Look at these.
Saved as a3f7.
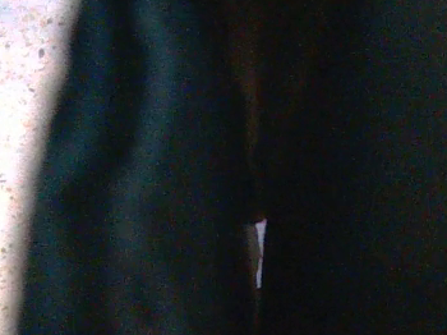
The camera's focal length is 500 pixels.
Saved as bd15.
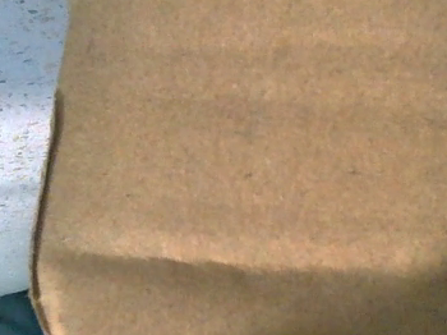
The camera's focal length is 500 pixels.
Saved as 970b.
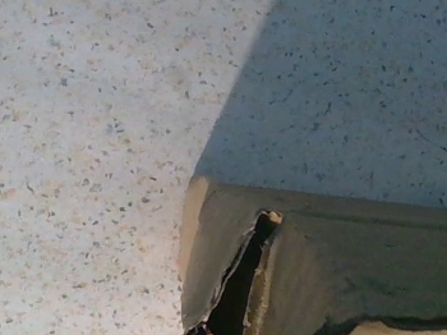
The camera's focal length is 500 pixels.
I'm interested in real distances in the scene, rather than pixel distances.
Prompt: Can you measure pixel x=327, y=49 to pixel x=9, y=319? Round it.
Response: 21 cm

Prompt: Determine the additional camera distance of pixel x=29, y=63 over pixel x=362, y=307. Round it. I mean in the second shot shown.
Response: 12 cm

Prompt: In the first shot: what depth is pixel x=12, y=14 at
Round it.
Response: 30 cm

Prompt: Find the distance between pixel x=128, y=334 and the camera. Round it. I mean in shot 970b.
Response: 25 cm

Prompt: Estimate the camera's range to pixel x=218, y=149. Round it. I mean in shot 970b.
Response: 26 cm

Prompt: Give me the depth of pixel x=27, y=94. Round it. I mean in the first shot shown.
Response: 29 cm

